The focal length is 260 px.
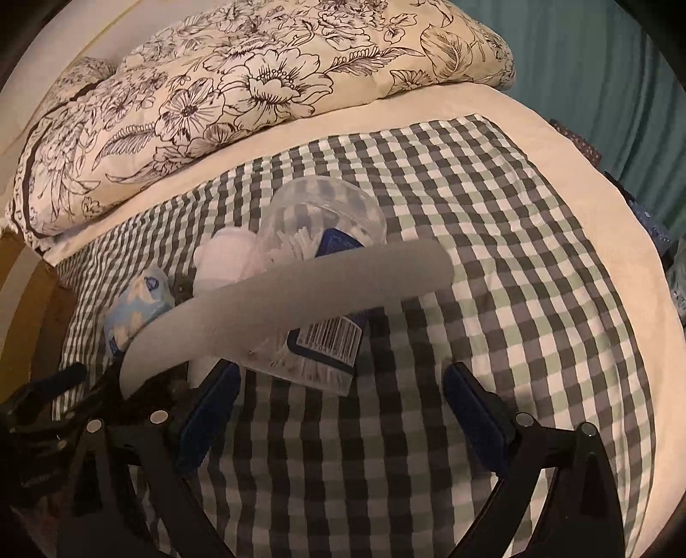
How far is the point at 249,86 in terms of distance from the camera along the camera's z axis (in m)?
0.235

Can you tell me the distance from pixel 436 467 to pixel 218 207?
0.241 metres

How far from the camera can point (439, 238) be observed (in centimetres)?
14.6

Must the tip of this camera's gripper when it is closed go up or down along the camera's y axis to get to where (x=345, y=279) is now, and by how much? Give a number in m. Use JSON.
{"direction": "up", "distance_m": 0.039}

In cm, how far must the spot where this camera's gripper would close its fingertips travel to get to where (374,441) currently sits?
4.3

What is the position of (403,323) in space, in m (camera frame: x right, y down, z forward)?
(0.030, 0.017, 0.129)

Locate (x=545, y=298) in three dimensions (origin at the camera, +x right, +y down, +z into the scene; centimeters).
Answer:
(11.0, 0.5, 11.3)

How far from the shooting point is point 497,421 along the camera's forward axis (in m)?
0.065

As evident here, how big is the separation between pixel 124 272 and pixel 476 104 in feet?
1.533

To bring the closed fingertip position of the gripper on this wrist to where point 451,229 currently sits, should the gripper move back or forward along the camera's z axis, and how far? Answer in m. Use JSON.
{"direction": "forward", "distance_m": 0.019}

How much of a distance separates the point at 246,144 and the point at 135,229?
17.3 cm

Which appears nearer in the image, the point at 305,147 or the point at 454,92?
the point at 305,147

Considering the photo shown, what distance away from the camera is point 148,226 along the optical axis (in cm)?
23.4

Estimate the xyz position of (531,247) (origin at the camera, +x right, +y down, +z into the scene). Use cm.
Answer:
(11.7, -2.6, 13.3)

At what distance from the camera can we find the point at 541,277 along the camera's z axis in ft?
0.394

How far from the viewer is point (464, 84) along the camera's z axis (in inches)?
11.84

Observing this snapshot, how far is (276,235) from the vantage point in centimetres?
11.2

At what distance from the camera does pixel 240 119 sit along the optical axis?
0.262 metres

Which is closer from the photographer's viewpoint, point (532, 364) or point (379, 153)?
point (532, 364)

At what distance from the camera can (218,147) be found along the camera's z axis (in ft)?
0.959

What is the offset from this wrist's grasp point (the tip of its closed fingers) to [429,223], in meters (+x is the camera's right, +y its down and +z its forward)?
(0.052, -0.076, 0.024)

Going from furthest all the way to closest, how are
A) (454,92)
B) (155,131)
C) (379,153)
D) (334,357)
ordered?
1. (454,92)
2. (155,131)
3. (379,153)
4. (334,357)

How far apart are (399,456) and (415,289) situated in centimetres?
7.4

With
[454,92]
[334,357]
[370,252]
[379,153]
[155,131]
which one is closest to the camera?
[370,252]

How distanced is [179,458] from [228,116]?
33.9 centimetres

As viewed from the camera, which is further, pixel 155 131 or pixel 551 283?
pixel 155 131

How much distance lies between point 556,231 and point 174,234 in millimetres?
312
